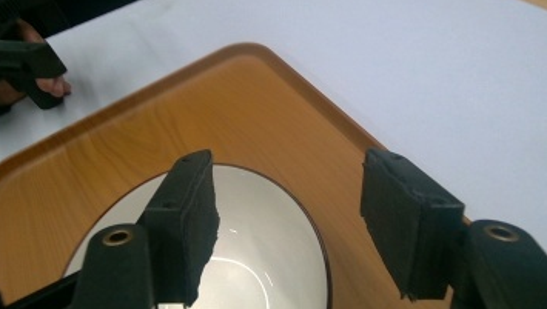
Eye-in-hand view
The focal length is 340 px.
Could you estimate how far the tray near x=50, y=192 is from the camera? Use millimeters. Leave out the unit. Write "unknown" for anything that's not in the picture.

250

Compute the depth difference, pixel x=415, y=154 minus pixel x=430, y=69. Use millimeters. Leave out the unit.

-45

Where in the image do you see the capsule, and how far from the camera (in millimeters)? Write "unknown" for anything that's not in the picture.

unknown

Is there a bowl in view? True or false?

True

